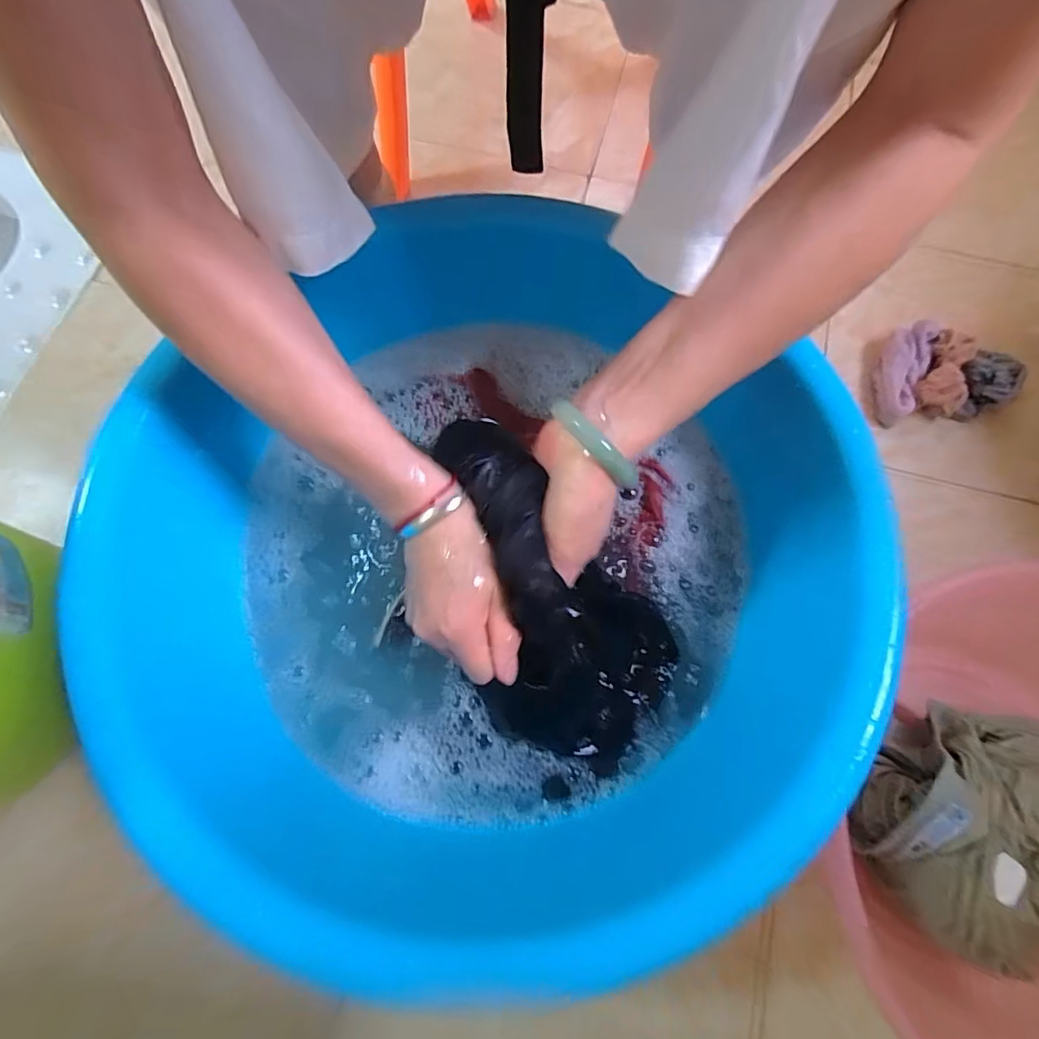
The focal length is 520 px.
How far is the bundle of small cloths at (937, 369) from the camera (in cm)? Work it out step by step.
Edge pixels: (867, 382), (1025, 367)
Real size ≈ 16.3 cm
Size in the image = √((1025 − 867)² + (382 − 367)²) = 159 px
Distance from the camera = focal length × real size / size in the image = 520 × 16.3 / 159 = 53.3 cm
